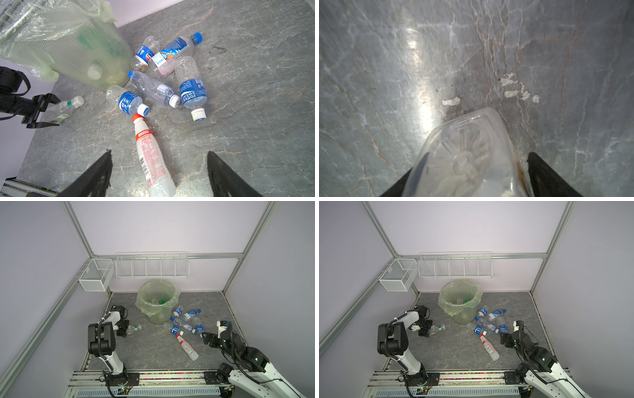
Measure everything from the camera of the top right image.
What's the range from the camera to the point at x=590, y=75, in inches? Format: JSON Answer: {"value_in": 3.3}
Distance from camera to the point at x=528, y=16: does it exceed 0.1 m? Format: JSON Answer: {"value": false}
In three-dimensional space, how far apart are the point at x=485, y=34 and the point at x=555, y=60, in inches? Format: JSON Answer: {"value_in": 2.0}
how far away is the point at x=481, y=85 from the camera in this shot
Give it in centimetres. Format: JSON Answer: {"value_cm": 8.6}
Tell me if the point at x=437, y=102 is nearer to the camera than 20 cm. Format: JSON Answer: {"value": true}
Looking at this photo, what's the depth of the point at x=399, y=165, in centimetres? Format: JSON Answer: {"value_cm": 12.2}
